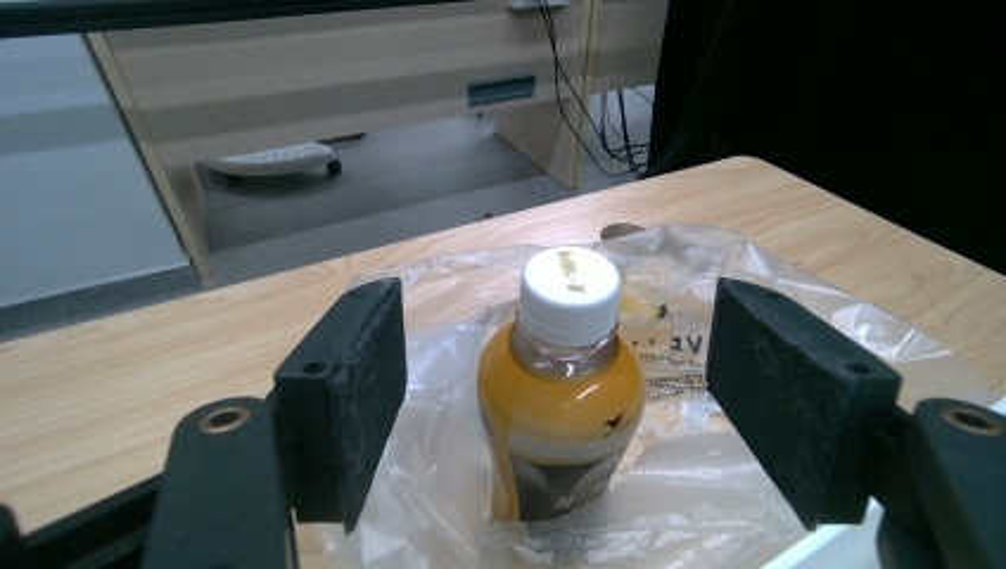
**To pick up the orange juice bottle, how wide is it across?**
5.6 centimeters

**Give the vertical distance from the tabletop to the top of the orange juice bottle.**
16.4 centimeters

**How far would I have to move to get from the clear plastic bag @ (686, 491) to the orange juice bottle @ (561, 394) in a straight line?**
5.7 centimeters

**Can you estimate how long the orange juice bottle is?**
8.7 centimeters

